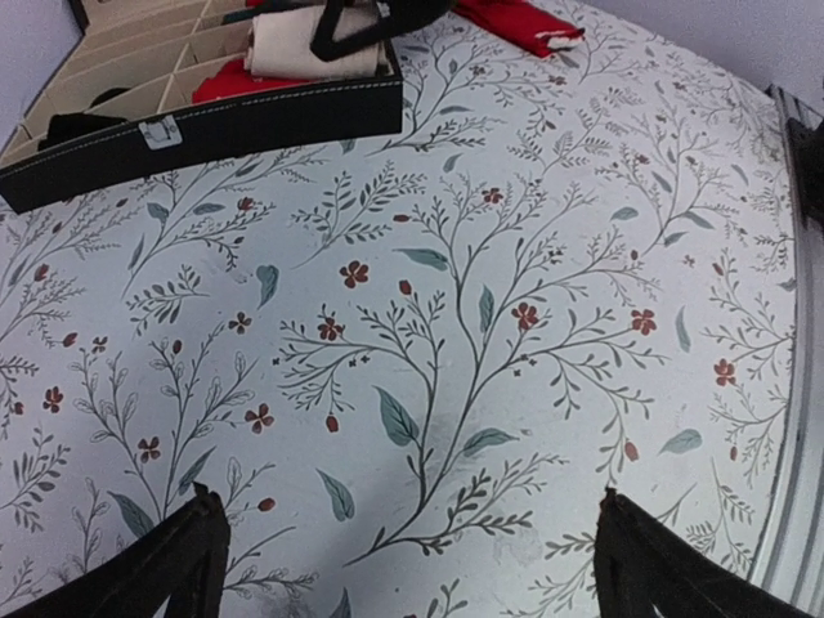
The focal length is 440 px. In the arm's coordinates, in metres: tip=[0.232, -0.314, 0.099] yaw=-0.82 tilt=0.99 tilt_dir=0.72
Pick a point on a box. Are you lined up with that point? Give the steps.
Box: pixel (156, 48)
Spot straight below the gripper: (400, 533)
Gap right in the picture: about -0.218 m
Gap up in the picture: about 0.343 m
Picture right, in the arm's axes = (cos(yaw), sin(yaw)) = (cos(-0.82), sin(-0.82)) = (0.682, -0.731)
Picture up, in the arm's axes = (-sin(yaw), cos(yaw)) = (0.731, 0.682)
Move = gap right * picture right + gap up * picture up = -0.218 * (0.682, -0.731) + 0.343 * (0.731, 0.682) = (0.102, 0.393) m
New position = tip + move = (0.232, -0.314) + (0.102, 0.393) = (0.334, 0.079) m
Distance to move = sqrt(0.102^2 + 0.393^2) = 0.406 m
Lined up (within 0.02 m)? 0.406 >= 0.02, so no
